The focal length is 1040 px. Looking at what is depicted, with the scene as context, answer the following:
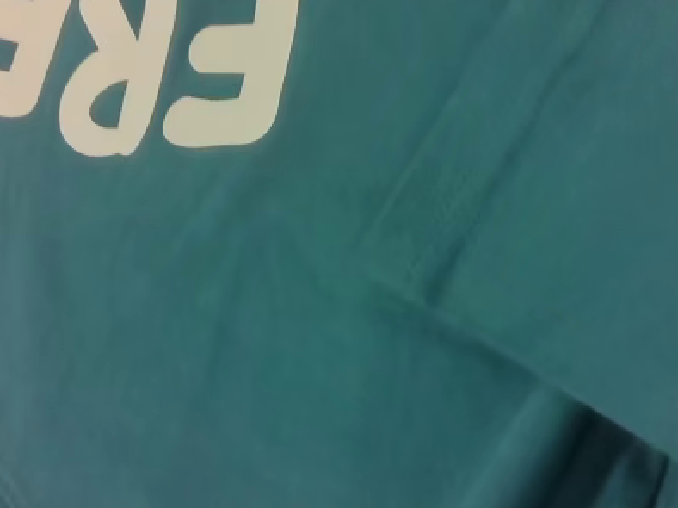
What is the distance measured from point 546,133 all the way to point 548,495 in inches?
2.93

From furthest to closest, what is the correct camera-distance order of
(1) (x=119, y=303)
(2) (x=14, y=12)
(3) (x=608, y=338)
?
(2) (x=14, y=12) → (1) (x=119, y=303) → (3) (x=608, y=338)

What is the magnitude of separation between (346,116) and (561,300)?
2.87 inches

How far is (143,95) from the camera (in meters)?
0.280

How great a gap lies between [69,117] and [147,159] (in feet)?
0.100

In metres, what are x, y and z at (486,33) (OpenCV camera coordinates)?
(0.033, -0.050, 0.234)

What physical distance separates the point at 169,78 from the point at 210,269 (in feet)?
0.180

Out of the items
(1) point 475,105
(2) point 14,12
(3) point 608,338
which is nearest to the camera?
(3) point 608,338

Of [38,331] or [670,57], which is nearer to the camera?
[670,57]

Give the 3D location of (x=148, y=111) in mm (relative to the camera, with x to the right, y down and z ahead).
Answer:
(-50, -38, 279)

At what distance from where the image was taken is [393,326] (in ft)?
0.759

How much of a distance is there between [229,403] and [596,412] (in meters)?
0.090

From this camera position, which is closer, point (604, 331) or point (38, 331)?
point (604, 331)

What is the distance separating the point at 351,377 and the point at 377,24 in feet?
0.275

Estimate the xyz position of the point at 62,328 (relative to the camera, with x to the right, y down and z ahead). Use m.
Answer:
(-0.073, 0.020, 0.279)

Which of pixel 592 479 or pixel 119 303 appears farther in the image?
pixel 119 303

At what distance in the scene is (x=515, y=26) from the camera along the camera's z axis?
23.0cm

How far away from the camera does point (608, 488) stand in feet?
0.662

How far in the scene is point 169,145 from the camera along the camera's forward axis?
0.273 meters

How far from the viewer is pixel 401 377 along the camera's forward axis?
0.749 ft

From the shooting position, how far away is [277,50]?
10.28 inches

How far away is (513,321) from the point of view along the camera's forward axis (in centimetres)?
21.1

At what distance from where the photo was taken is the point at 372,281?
9.27 inches
